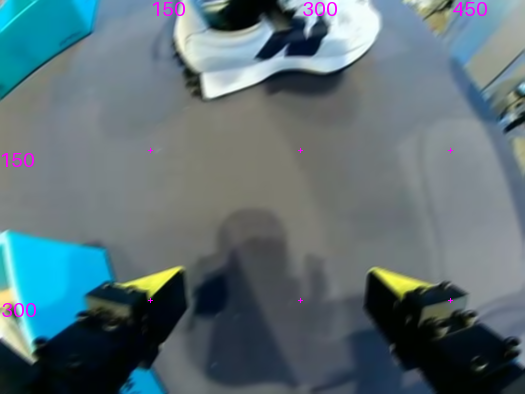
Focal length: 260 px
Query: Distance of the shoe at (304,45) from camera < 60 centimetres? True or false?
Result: true
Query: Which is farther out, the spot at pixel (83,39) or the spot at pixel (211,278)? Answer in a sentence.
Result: It would be the spot at pixel (83,39).
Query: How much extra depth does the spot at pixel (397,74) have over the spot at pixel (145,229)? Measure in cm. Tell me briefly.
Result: 5.5 centimetres.
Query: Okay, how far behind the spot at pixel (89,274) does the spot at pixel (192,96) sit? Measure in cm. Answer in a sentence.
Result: The gap is 9.3 centimetres.
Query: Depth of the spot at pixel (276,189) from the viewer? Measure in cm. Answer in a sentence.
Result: It's about 26.5 centimetres away.
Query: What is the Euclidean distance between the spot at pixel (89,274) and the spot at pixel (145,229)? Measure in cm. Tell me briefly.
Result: approx 8.1 centimetres
